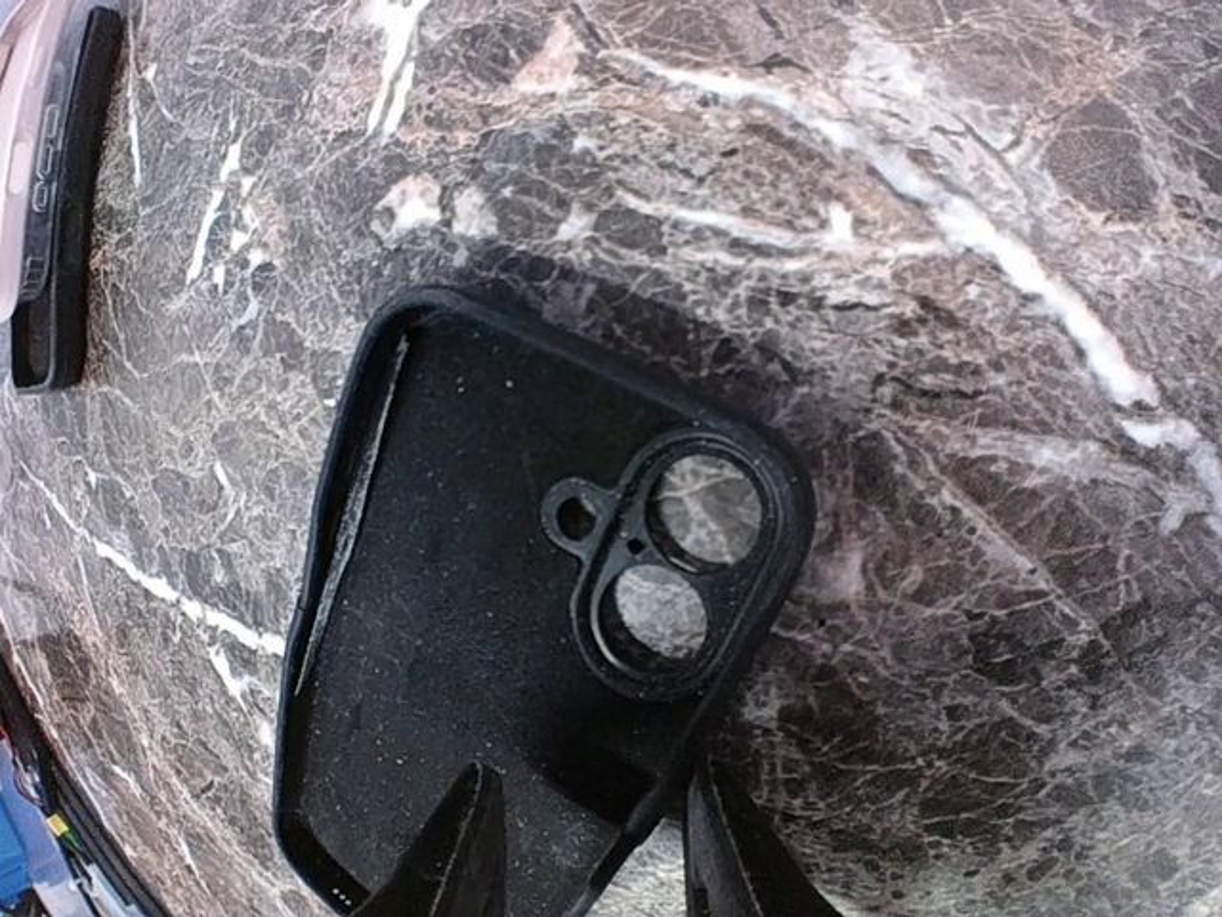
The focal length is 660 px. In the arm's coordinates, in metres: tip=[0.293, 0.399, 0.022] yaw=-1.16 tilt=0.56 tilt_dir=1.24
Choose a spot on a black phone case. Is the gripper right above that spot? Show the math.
Black phone case: pixel (455, 640)
Where the gripper would land: (612, 773)
Error right in the image ≈ -0.030 m
Error up in the image ≈ 0.019 m
Image right, in the arm's axes = (cos(yaw), sin(yaw)) = (cos(-1.16), sin(-1.16)) = (0.399, -0.917)
Image up, in the arm's axes = (-sin(yaw), cos(yaw)) = (0.917, 0.399)
Move = error right * image right + error up * image up = -0.030 * (0.399, -0.917) + 0.019 * (0.917, 0.399) = (0.005, 0.035) m
New position = tip + move = (0.293, 0.399) + (0.005, 0.035) = (0.298, 0.434) m
Length of the move = sqrt(0.005^2 + 0.035^2) = 0.035 m
Lined up (within 0.02 m)? 0.035 >= 0.02, so no
